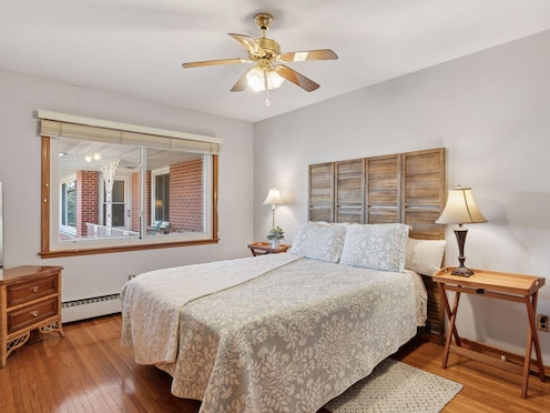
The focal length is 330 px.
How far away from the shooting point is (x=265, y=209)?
4.92 meters

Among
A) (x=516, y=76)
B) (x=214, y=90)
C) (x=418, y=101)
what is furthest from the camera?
(x=214, y=90)

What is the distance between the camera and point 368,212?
3.51 meters

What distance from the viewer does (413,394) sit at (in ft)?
7.02

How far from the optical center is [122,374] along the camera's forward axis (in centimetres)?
248

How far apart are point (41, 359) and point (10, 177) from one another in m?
1.74

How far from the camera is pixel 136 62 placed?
119 inches

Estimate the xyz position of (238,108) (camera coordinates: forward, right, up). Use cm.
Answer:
(439, -47, 128)

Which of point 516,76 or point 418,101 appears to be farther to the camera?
point 418,101

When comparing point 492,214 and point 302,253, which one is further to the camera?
point 302,253

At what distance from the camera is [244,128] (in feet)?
16.6

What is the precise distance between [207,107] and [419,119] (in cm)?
258

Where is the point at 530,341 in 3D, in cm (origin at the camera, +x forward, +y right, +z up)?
(211, 169, -89)

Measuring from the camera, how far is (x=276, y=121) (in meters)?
4.72

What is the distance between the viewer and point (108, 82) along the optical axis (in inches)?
139

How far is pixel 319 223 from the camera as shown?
3.57 m

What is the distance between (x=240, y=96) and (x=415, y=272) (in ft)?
8.83

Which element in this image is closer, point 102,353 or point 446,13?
point 446,13

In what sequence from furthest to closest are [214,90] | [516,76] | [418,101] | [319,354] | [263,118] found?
[263,118], [214,90], [418,101], [516,76], [319,354]

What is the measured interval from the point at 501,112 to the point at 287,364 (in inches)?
99.5

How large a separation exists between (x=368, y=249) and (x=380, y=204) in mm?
693

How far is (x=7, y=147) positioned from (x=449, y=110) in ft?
13.6

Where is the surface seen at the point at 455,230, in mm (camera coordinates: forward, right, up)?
(2602, 1447, -192)
